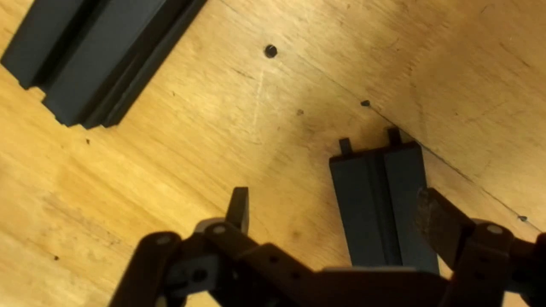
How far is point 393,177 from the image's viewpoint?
22.5 centimetres

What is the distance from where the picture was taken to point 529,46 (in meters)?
0.196

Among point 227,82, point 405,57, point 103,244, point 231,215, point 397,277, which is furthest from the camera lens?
point 103,244

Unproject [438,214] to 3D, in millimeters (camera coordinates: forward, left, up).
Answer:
(139, -72, -26)

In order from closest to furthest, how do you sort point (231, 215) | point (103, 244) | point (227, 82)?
point (231, 215) → point (227, 82) → point (103, 244)

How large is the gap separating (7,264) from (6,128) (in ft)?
0.524

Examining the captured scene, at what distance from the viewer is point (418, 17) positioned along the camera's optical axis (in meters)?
0.203

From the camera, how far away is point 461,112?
216mm

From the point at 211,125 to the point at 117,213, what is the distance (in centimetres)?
13.0

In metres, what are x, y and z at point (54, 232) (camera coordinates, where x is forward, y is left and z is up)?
(0.313, 0.220, -0.076)

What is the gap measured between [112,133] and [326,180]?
18.6cm

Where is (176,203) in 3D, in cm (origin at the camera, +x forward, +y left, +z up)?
(27.9, 8.7, -4.2)

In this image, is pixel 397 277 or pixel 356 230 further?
pixel 356 230

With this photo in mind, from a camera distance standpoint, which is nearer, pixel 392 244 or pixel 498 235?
pixel 498 235

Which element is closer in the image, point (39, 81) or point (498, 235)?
point (498, 235)

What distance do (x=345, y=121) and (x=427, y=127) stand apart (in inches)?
2.25

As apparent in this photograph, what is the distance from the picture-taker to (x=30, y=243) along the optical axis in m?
0.323

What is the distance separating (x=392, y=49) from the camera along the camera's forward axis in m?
0.212

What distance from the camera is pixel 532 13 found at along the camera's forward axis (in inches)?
7.50

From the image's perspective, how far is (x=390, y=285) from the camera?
89mm

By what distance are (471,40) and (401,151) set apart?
0.083 metres

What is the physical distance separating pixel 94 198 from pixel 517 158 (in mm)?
348

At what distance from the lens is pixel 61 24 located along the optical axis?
19.6 cm
